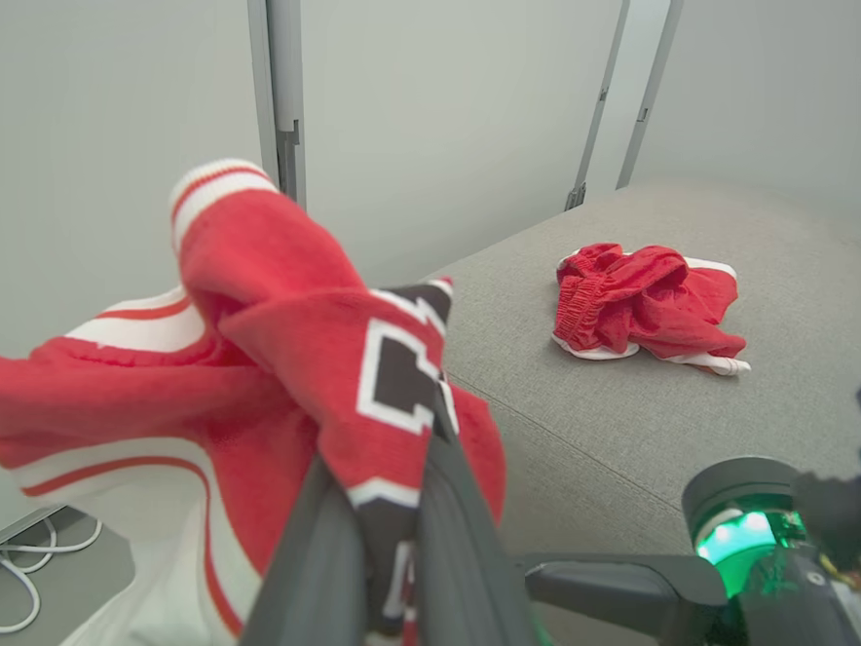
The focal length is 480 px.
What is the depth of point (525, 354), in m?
0.480
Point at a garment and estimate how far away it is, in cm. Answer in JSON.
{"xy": [649, 298], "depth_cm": 42.3}
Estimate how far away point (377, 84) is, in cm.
75.6
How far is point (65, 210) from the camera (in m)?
0.507
